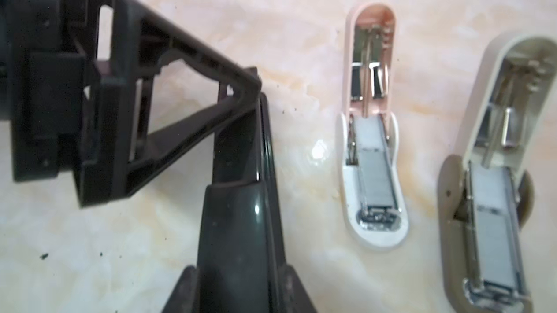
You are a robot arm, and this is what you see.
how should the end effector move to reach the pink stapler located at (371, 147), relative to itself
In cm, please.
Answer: right: 7.1 / up: 0.5 / forward: 6.7
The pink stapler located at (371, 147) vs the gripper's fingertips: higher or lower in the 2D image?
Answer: higher
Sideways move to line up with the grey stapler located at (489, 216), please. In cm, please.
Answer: right: 10.7
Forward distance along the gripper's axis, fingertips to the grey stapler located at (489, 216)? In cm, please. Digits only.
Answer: 3.0
